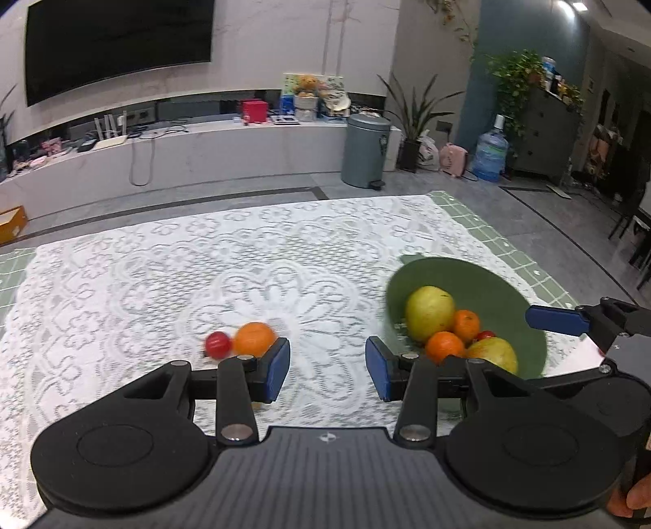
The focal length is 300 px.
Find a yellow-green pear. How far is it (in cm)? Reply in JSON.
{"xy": [428, 311], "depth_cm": 33.0}
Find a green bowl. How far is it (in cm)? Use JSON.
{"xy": [484, 285], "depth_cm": 36.0}
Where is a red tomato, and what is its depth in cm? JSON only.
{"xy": [218, 344], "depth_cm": 30.4}
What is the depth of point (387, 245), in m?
0.52
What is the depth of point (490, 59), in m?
1.82
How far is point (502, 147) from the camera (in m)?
2.04
